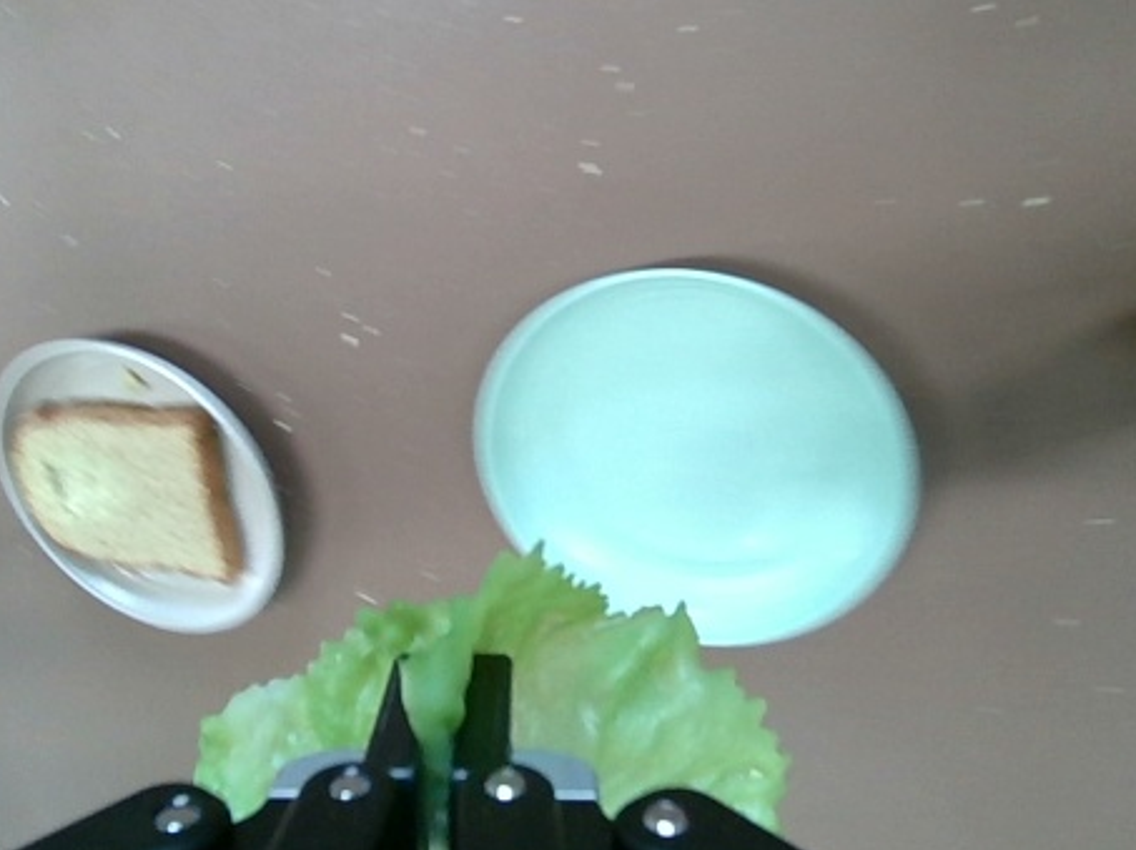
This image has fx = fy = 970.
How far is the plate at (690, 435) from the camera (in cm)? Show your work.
Physical size ≈ 20.1 cm
Edges: (490, 369), (908, 531)
Size in pixels = √((908 - 490)² + (531 - 369)²) = 448 px
Depth = focal length × physical size / size in pixels = 970 × 20.1 / 448 = 43.5 cm
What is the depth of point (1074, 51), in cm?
35.0
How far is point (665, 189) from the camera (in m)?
0.42
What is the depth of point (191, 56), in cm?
47.0
